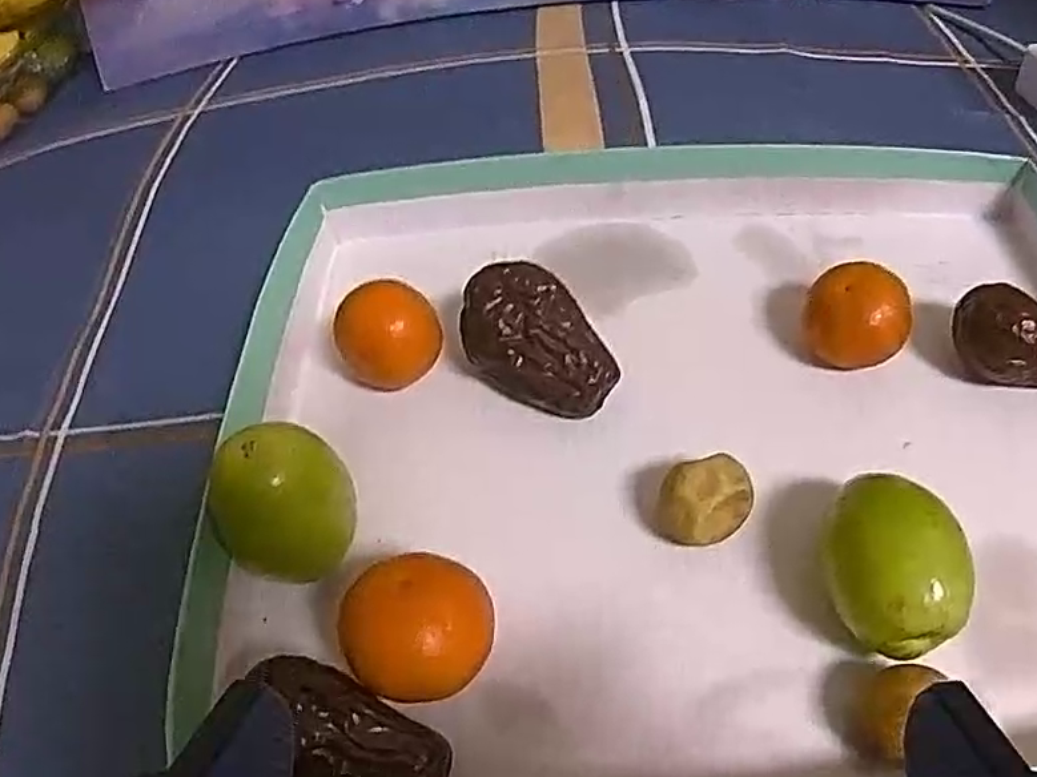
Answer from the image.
Pulling a string tight with the small tan fruit at 704,498 as the anchor and the small yellowish fruit at 884,708 as the far end, which way does it stretch in the image, left or right?
Options: left | right
Answer: right
If the small tan fruit at 704,498 were dragged vertically to the bottom of the photo, would the bottom-right quarter contain it?
Options: yes | no
Answer: yes
Is the small yellowish fruit at 884,708 neither left of the centre nor in the exact middle of the photo?
Options: no | yes
Answer: yes
